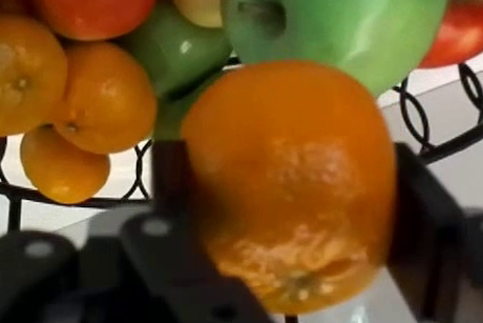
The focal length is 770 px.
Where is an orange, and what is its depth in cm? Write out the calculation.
Location: (63, 169)
Edge pixels: (20, 147), (100, 188)
Apparent span = √((100 - 20)² + (188 - 147)²) = 90 px
Actual span ≈ 4.8 cm
Distance = focal length · actual span / apparent span = 770 · 4.8 / 90 = 41.1 cm
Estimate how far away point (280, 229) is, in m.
0.147
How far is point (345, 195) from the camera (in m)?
0.147
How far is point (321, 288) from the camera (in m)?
0.153
